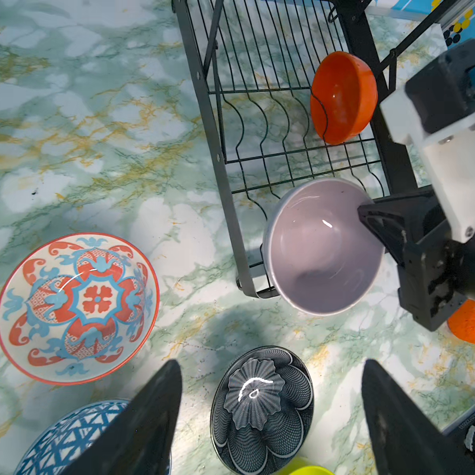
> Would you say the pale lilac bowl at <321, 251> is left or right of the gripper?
right
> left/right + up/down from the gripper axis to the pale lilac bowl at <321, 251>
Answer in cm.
right 6 cm, down 6 cm
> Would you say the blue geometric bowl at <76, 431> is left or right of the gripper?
left
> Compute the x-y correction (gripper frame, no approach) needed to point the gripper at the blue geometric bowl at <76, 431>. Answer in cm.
left 16 cm, down 15 cm
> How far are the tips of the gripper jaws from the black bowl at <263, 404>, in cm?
27 cm
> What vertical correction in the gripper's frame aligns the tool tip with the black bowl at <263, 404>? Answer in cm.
down 24 cm
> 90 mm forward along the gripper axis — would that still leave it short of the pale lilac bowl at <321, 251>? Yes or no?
yes
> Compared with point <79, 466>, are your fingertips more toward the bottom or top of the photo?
top
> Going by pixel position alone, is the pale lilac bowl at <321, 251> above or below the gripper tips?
above
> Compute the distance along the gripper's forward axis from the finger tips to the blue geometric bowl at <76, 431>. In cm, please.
6 cm
